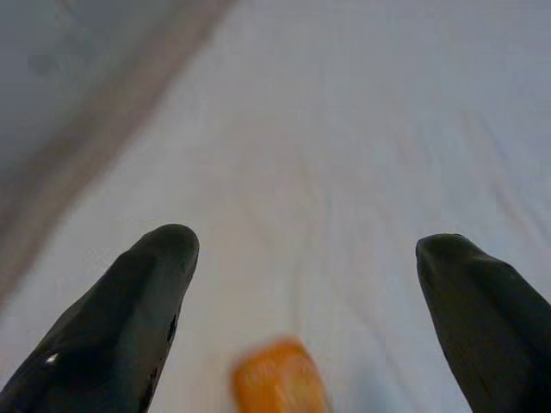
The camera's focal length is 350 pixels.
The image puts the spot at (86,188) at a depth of 40.2 cm.
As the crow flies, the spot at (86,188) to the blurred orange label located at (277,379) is 30.9 cm.
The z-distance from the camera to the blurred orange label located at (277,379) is 23.5 cm.
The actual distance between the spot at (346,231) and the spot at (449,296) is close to 24.9 cm.
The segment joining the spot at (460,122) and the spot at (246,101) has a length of 28.3 cm.
